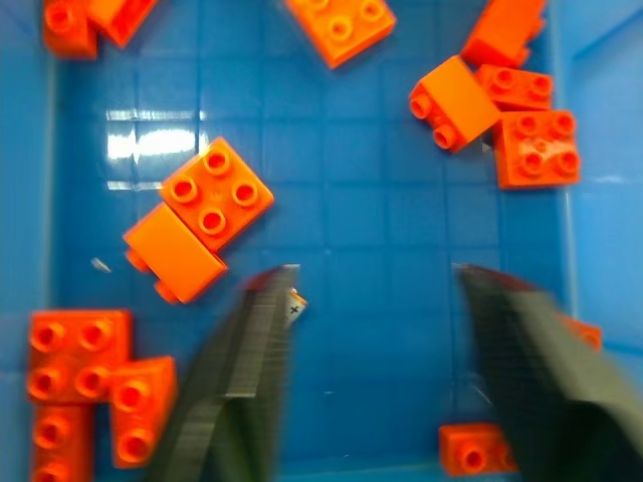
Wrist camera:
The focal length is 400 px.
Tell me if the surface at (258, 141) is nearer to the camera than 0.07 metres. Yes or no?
No
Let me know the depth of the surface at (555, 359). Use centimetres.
Around 6.5 centimetres
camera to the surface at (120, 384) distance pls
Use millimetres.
Around 131 millimetres
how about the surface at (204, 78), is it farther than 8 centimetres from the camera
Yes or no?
Yes
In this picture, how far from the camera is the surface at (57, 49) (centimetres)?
Around 15.5 centimetres
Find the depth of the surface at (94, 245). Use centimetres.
Around 15.4 centimetres
